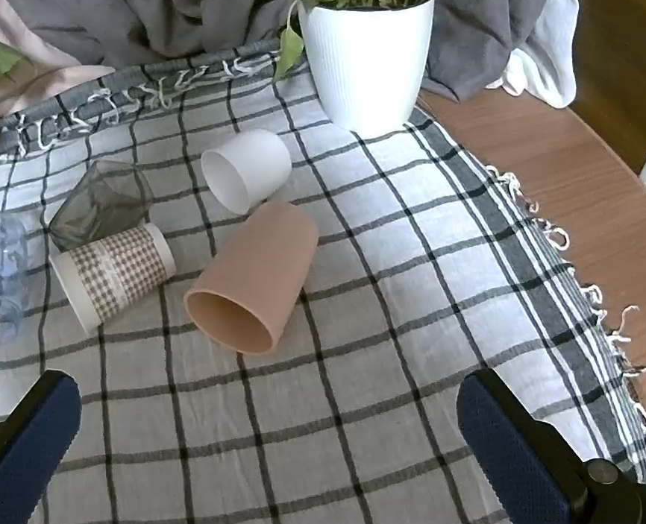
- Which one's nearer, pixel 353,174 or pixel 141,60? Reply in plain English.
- pixel 353,174
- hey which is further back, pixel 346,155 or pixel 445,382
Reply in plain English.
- Pixel 346,155 sits farther back.
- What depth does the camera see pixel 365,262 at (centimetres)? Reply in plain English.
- Close to 39.0 cm.
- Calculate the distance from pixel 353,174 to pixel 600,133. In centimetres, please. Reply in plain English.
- Roughly 33.0 cm in a straight line.
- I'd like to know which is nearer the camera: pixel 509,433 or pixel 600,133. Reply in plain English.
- It looks like pixel 509,433 is nearer.
